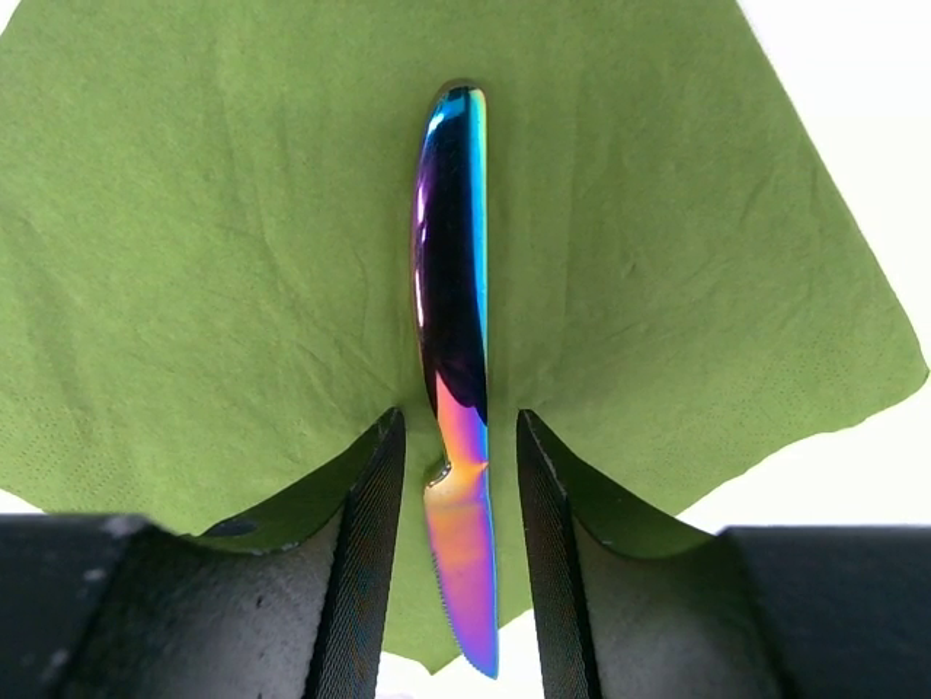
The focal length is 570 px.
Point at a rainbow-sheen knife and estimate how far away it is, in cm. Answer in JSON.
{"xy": [454, 291], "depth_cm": 12.2}
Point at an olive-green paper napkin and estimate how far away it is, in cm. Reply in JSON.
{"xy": [220, 262], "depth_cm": 11.9}
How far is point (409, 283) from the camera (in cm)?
12.7
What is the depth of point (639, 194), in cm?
12.2
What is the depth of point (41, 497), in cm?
14.8
